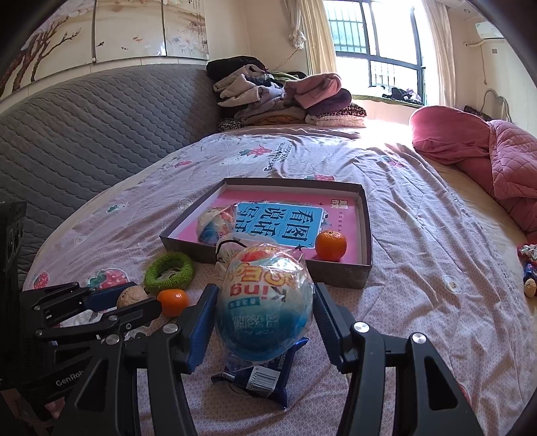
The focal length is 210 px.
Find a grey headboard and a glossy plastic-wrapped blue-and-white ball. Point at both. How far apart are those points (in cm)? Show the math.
Grey headboard: at (168, 111), depth ≈ 88.6 cm
Glossy plastic-wrapped blue-and-white ball: at (265, 297), depth ≈ 9.0 cm
Offset in the image plane ≈ 88.4 cm
Depth offset = 88.6 - 9.0 = 79.6 cm
Total distance = √(offset in the image plane² + depth offset²) = √(88.4² + 79.6²) = 119.0 cm
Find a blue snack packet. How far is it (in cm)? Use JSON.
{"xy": [265, 380], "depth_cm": 13.3}
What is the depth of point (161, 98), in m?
0.820
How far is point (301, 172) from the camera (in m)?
0.503
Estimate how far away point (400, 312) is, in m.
0.176
